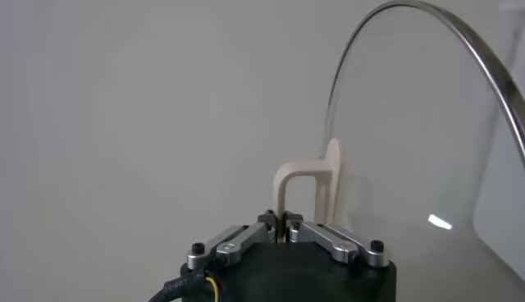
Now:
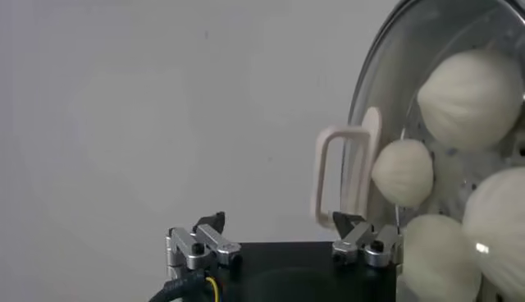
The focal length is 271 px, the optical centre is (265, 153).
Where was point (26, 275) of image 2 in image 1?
[53, 134]
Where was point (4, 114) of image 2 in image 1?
out of view
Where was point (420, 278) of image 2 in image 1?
out of view
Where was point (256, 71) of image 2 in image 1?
out of view
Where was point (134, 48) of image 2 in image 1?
out of view
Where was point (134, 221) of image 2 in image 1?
[151, 57]
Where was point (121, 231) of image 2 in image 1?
[139, 72]
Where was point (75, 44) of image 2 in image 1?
out of view
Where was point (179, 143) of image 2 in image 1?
out of view
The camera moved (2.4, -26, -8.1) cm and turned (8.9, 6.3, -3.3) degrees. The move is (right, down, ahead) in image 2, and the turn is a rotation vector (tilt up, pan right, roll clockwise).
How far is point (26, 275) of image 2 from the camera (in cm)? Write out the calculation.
Same point in image 1: (53, 134)
Lens distortion: small
With the camera's turn undone = (53, 134) rotated by (-8.9, -6.3, 3.3) degrees = (1, 162)
Parallax in y = 162 − 275 = -113 px
Pixels from centre = 162 − 153 = 9 px
Depth = (focal length × move down − pixels from centre × move ahead) ÷ parallax = (271 × (-26) − 9 × (-8.1)) ÷ (-113) = (-7046 − (-72.9)) ÷ (-113) = -6973.1 ÷ (-113) = 61.7 cm
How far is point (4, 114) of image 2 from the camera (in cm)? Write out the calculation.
Same point in image 1: out of view, so can't triangulate
Estimated depth ≈ 55.5 cm
